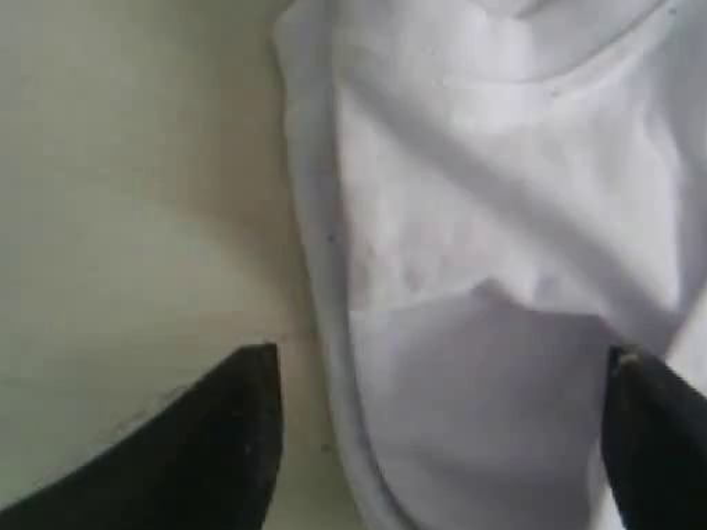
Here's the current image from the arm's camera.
[request] In this gripper-camera shot, is the shirt at (554, 161) positioned more than 100 mm from the fingertips, measured point to point? True or false?
[reply] False
[request] Should the collar at (610, 9) go left or right, in this view, to end up in line with the gripper?
[reply] left
[request] is the shirt at (554, 161) down or up from the collar at (610, 9) in the frame
[reply] down
